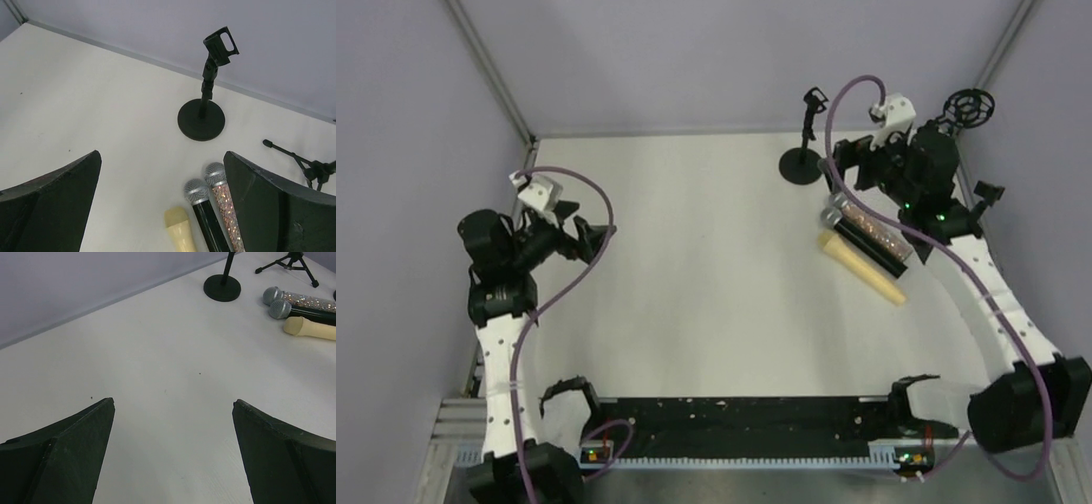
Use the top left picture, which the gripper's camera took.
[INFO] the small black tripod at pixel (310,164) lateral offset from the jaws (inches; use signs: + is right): +11.1
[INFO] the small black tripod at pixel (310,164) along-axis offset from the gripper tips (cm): 11.9
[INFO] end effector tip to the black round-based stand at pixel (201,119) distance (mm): 355
